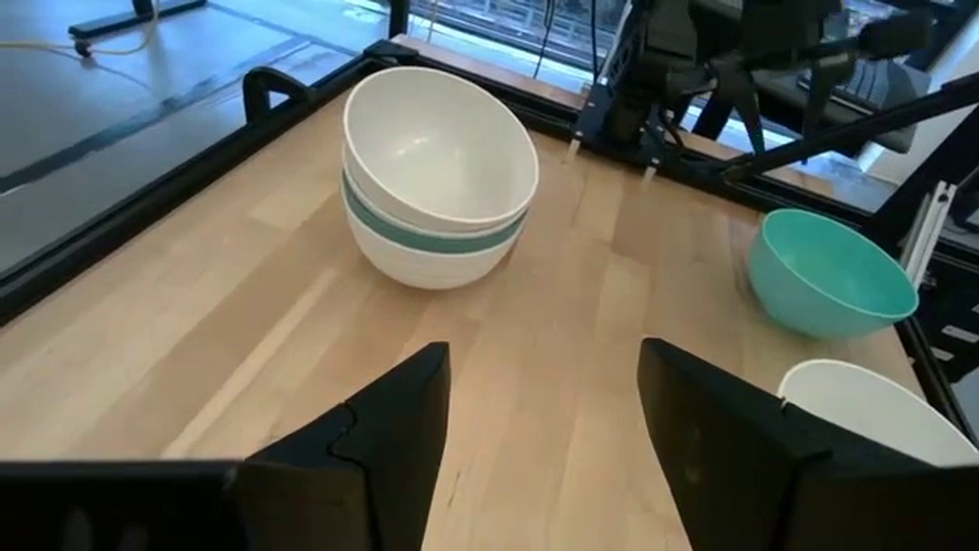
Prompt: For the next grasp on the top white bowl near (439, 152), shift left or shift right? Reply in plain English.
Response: Left, no doubt.

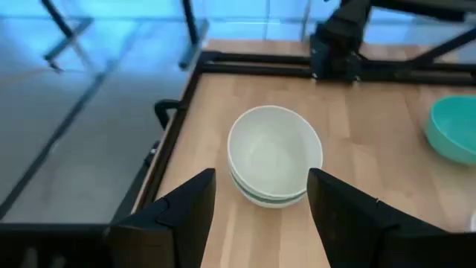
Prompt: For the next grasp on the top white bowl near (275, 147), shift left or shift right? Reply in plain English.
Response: Right, no doubt.

